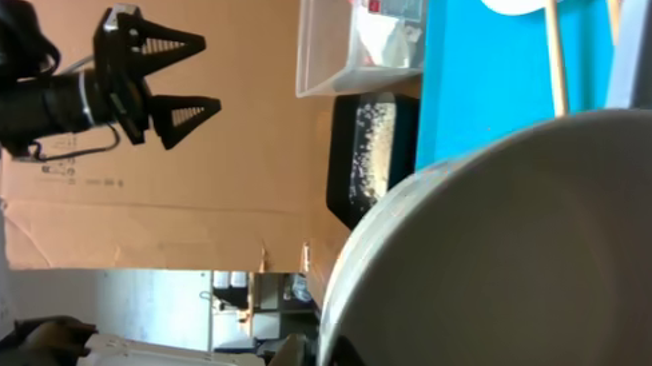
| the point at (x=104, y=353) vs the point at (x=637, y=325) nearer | point at (x=637, y=325) |
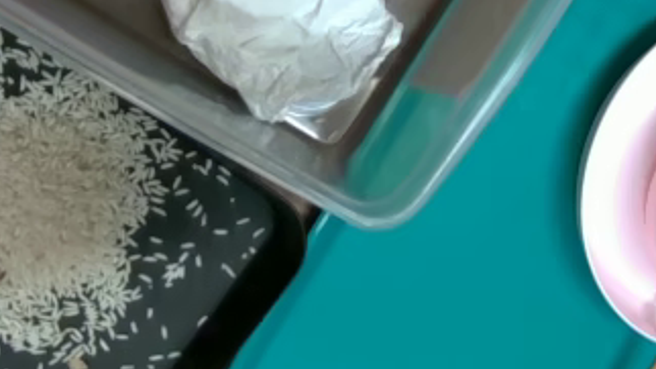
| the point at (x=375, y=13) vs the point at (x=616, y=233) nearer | point at (x=375, y=13) |
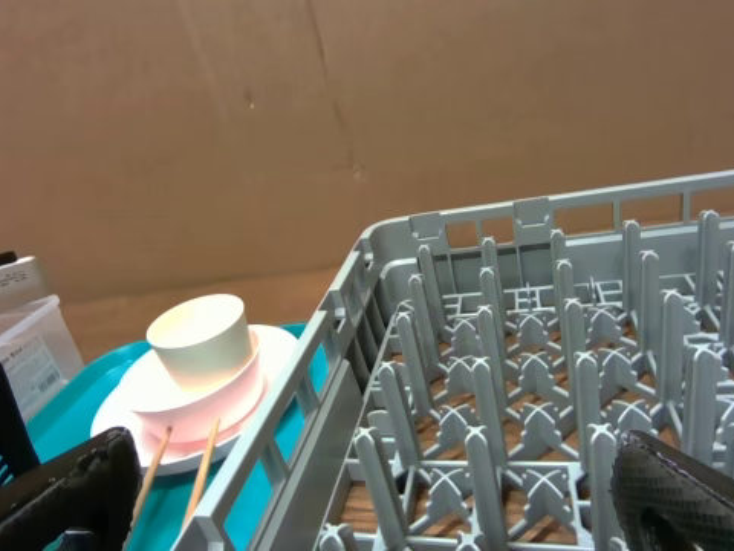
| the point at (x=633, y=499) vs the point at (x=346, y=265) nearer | point at (x=633, y=499) |
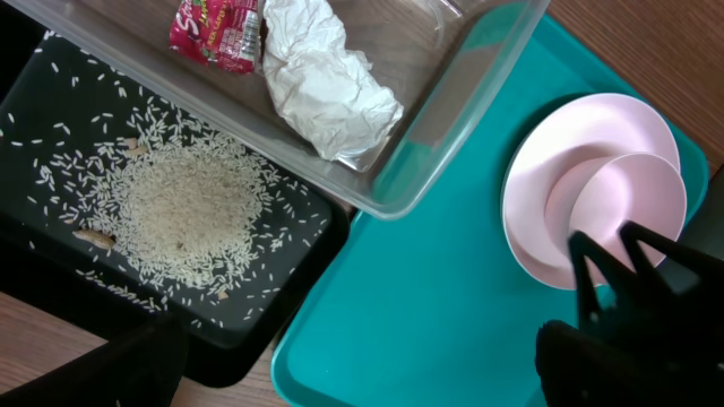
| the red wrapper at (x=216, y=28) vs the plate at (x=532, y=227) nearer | red wrapper |
